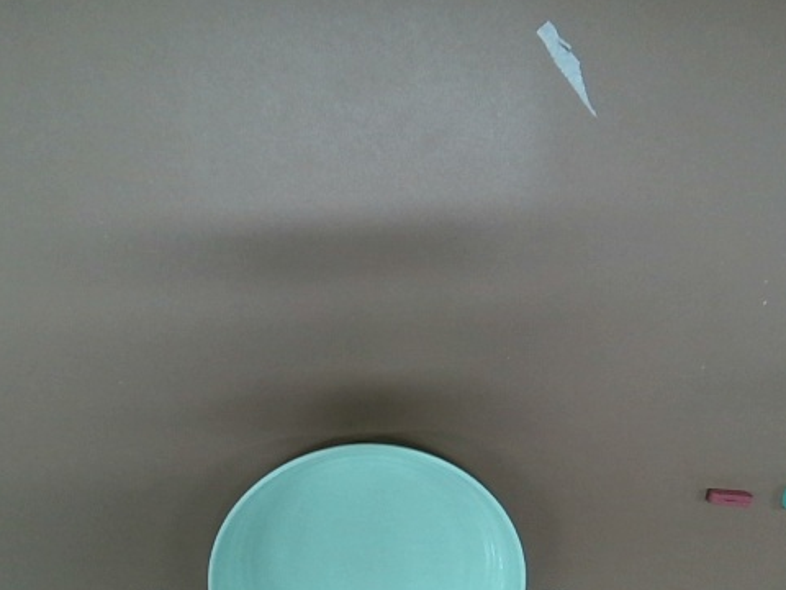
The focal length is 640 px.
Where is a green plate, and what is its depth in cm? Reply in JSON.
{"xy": [367, 567], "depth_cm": 41.3}
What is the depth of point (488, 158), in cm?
34.9
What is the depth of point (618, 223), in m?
0.362
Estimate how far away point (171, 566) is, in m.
0.412
